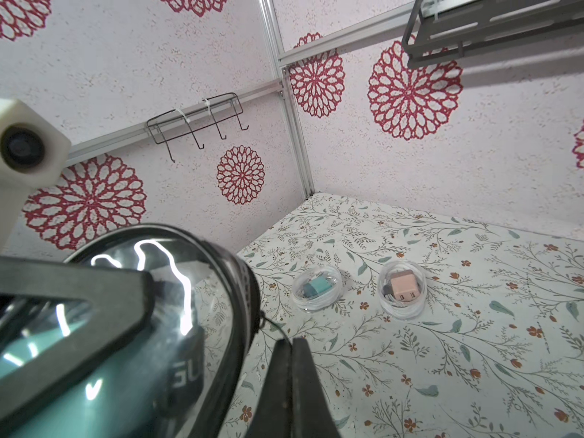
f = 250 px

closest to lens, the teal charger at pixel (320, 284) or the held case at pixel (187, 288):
The held case
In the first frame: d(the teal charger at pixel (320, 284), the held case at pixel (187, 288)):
42.9 cm
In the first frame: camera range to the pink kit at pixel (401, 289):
43.1 cm
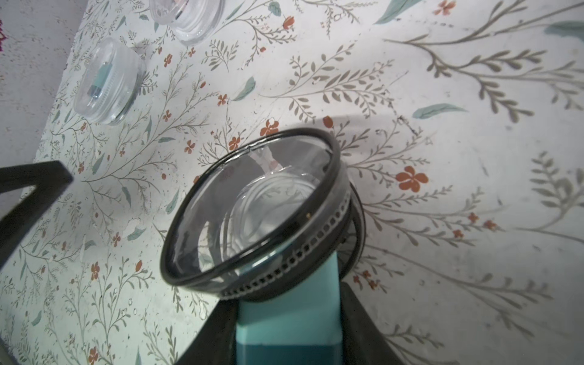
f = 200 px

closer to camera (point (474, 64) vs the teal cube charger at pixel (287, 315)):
The teal cube charger at pixel (287, 315)
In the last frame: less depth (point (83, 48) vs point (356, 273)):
Point (356, 273)
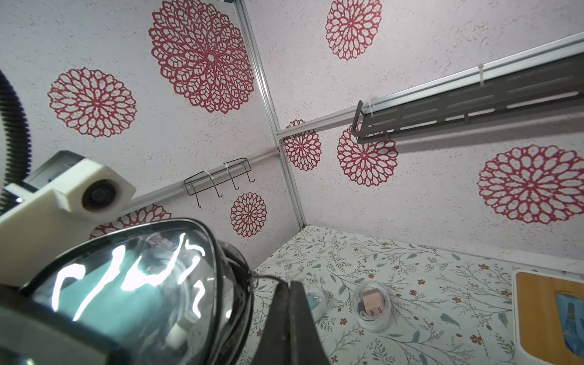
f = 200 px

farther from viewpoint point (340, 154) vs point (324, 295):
Point (340, 154)
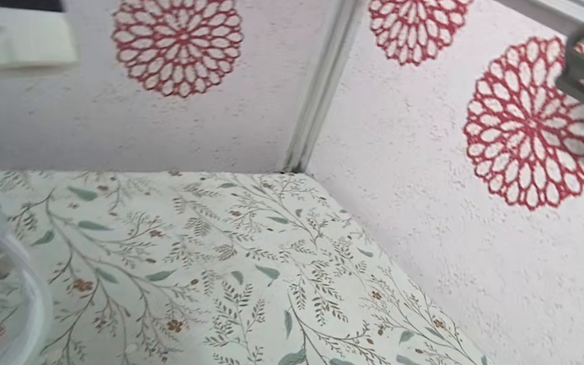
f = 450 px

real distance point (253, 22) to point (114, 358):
48.3 cm
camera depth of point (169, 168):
80.1 cm
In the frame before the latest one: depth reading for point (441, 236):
60.4 cm
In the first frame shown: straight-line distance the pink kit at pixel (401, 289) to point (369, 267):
11.0 cm
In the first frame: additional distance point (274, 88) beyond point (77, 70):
28.2 cm
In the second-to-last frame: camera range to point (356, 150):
70.5 cm
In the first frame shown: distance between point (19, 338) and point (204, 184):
64.6 cm
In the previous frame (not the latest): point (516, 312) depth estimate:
33.2 cm
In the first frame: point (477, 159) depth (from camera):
53.3 cm
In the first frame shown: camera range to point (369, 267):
53.7 cm
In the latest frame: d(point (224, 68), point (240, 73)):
2.8 cm
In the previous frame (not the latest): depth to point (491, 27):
41.1 cm
